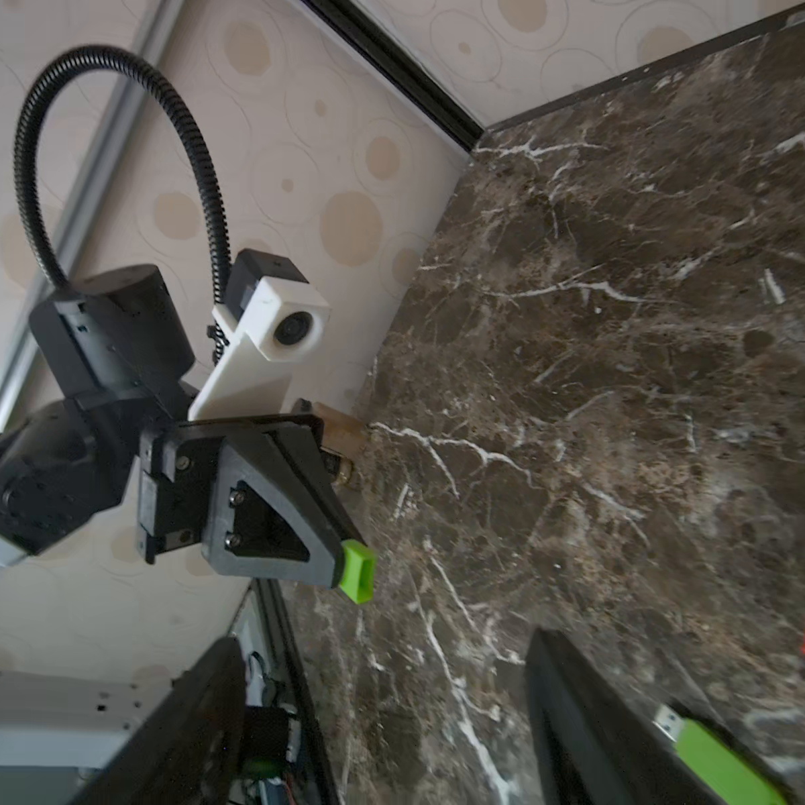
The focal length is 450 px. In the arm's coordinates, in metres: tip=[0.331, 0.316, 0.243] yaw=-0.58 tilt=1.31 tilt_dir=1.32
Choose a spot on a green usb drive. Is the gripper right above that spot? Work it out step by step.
Green usb drive: pixel (732, 778)
Going straight down, the gripper lands at: (780, 740)
Offset right in the image ≈ -0.024 m
Offset up in the image ≈ -0.013 m
Image right, in the arm's axes = (cos(yaw), sin(yaw)) = (cos(-0.58), sin(-0.58)) = (0.836, -0.548)
Image up, in the arm's axes = (-sin(yaw), cos(yaw)) = (0.548, 0.836)
Move = offset right × image right + offset up × image up = -0.024 × (0.836, -0.548) + (-0.013) × (0.548, 0.836) = (-0.027, 0.002) m
New position = tip + move = (0.331, 0.316) + (-0.027, 0.002) = (0.304, 0.318) m
Distance to move = √((-0.027)² + 0.002²) = 0.027 m
Lined up (within 0.02 m)? 0.027 ≥ 0.02, so no
